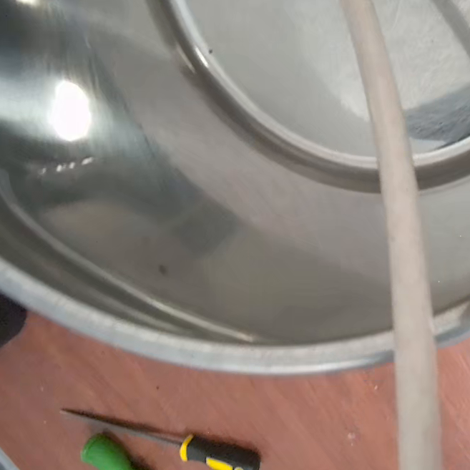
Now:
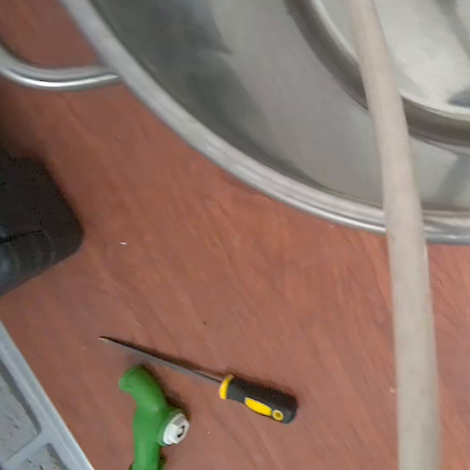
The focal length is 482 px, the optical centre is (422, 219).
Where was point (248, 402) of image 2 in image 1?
[210, 462]
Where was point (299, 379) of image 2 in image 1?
[258, 433]
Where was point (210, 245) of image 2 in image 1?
hidden
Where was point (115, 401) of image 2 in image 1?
out of view
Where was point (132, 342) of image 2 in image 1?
[91, 412]
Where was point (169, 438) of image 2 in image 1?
out of view
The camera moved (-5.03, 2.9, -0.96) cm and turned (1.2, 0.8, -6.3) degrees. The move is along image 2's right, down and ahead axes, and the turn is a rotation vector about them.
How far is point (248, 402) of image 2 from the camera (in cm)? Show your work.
Match in image 1: (210, 462)
Lens distortion: small, but non-square pixels can throw off triangulation
Depth by eye: about 36.1 cm
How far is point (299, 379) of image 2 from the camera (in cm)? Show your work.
Match in image 1: (258, 433)
Lens distortion: small, but non-square pixels can throw off triangulation
Depth by eye: about 36.2 cm
